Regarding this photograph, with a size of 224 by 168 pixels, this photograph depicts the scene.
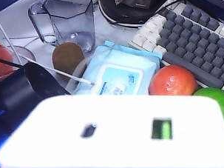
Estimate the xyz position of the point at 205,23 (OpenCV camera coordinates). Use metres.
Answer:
(0.173, -0.114, 0.613)

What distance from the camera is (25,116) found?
32.9 cm

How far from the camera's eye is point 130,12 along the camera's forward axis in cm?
67.8

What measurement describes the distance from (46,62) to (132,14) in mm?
191

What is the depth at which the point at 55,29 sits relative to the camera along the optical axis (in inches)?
23.23

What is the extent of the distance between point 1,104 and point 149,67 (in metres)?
0.297

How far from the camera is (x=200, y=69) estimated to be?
1.846 ft

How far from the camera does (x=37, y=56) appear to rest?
2.197 ft

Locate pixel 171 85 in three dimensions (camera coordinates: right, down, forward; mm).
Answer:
(92, 2, 516)

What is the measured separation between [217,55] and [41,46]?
34.0 cm

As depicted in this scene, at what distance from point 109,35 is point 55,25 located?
0.140 metres

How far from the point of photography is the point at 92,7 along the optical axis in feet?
1.966

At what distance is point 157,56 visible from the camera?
0.591 metres

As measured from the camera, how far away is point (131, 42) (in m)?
0.633

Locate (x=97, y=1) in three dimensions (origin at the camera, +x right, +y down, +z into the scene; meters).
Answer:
(-0.030, -0.175, 0.732)

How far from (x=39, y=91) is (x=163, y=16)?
0.381m

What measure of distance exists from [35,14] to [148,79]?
23.2 cm

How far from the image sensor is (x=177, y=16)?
63.6 cm
